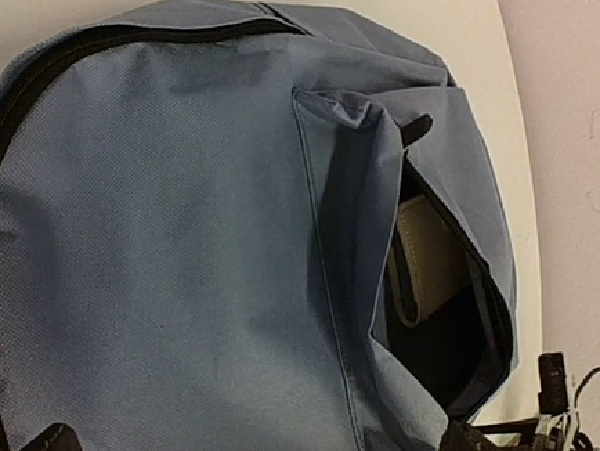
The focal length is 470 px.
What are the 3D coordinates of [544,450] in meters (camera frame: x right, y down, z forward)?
(0.207, 0.187, 0.329)

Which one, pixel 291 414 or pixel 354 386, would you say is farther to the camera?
pixel 354 386

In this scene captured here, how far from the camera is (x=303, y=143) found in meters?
0.232

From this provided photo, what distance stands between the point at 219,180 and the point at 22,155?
0.084m

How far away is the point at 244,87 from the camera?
207mm

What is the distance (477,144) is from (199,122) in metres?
0.226

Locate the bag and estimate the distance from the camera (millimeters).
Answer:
(169, 277), 184 millimeters

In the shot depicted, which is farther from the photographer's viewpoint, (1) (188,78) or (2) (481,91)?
(2) (481,91)

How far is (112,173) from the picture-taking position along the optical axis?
17.1 centimetres

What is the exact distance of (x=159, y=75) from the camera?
0.182m

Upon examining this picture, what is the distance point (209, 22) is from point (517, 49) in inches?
27.75

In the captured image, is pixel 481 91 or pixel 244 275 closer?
pixel 244 275

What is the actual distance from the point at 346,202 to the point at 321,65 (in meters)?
0.075

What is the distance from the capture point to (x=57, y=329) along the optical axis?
14.4cm

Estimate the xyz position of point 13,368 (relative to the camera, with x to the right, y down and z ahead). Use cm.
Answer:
(-9.1, 4.7, 12.7)

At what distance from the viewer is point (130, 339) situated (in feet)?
0.555

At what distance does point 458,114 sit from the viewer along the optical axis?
0.329 m

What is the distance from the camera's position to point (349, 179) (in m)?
0.237
